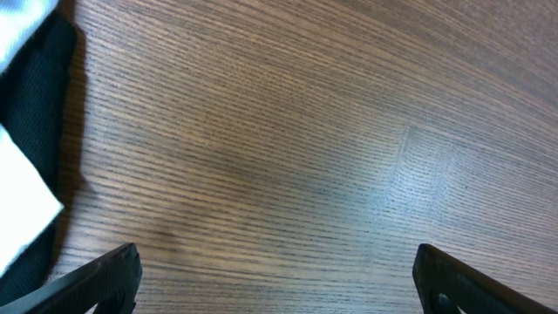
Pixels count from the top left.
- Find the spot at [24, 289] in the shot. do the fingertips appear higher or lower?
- In the shot, the fingertips appear higher than the spot at [24, 289].
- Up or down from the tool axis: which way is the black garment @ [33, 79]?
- In the gripper frame, the vertical direction toward the black garment @ [33, 79] is up.
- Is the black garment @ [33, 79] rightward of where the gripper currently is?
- No.
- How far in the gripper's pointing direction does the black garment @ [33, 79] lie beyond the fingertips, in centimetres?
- Along where the gripper points, the separation between its tips and the black garment @ [33, 79] is 2.0 centimetres.
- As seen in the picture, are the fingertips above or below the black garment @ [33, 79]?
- The fingertips appear below the black garment @ [33, 79] in the picture.
